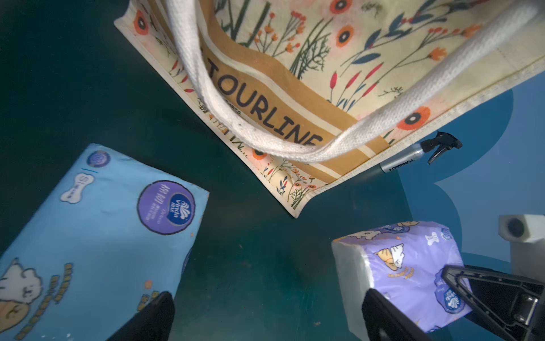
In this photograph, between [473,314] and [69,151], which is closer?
[69,151]

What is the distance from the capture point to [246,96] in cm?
20.0

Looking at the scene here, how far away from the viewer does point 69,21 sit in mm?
213

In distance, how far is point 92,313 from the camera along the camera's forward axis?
114 mm

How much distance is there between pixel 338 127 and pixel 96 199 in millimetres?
212

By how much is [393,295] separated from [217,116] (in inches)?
8.54

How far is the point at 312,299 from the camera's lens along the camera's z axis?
28.4 centimetres

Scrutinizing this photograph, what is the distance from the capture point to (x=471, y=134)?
554mm

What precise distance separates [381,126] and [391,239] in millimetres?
125

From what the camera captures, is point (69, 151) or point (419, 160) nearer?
point (69, 151)

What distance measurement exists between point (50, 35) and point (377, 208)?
0.620 metres

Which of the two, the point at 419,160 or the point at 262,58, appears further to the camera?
the point at 419,160

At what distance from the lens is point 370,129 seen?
0.132 metres

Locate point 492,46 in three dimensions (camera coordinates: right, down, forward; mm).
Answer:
(116, -64, 100)

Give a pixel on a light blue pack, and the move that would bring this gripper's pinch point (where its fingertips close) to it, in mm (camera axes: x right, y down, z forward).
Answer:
(96, 236), offset (-115, -14, 31)

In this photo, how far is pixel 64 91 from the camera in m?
0.190

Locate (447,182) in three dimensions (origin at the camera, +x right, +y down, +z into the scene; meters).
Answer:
(0.539, 0.012, 0.579)

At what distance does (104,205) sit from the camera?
0.134 m
